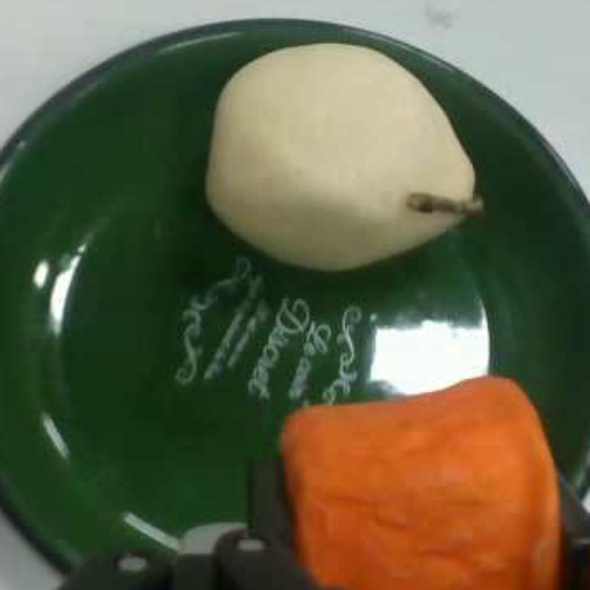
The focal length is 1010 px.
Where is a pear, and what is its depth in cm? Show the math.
Location: (341, 166)
Opposite edges: (217, 212), (436, 103)
Size in the image = √((436 - 217)² + (212 - 103)²) = 245 px
Actual size ≈ 7.9 cm
Distance from the camera = focal length · actual size / size in the image = 1010 · 7.9 / 245 = 32.6 cm
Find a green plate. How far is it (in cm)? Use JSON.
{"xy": [133, 354], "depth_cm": 35.4}
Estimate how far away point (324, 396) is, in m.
0.352
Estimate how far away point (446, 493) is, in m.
0.151
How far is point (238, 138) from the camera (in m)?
0.323
